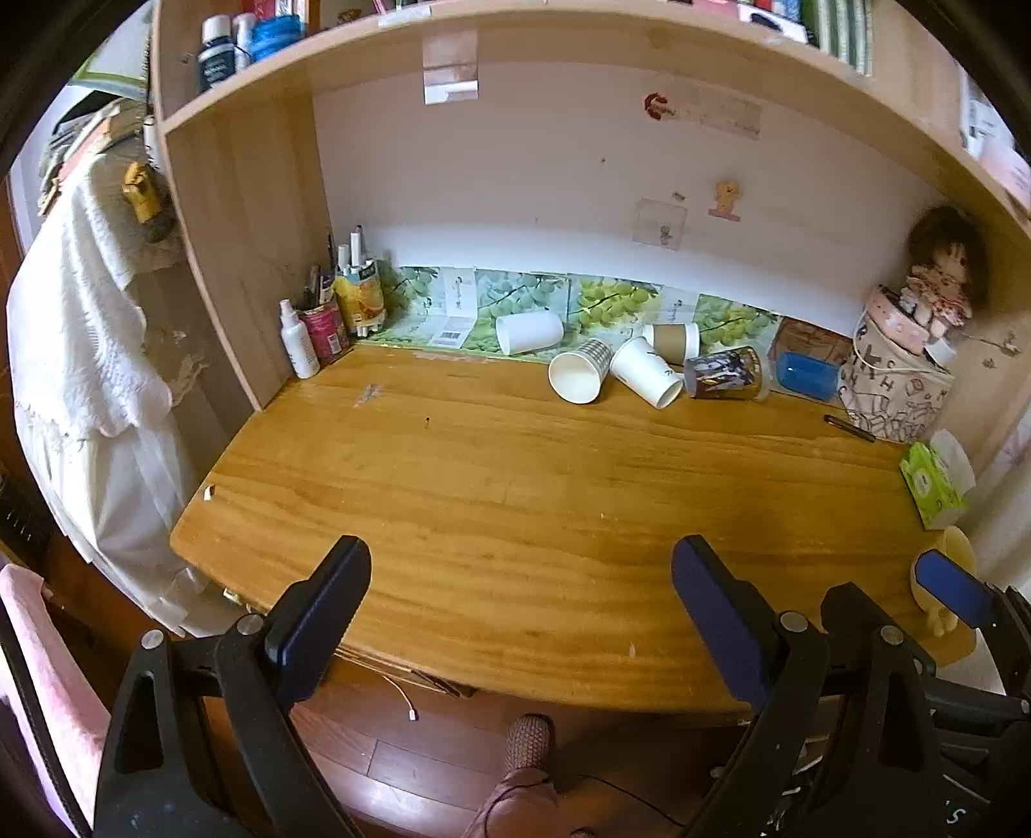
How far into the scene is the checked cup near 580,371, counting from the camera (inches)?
approx. 19.6 in
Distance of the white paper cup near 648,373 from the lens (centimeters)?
approx. 48.9 cm
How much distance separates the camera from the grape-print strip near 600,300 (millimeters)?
approx. 602 mm
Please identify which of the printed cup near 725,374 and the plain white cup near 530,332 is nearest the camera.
the printed cup
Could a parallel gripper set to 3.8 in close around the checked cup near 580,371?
yes
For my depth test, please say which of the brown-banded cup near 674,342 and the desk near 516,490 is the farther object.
the brown-banded cup
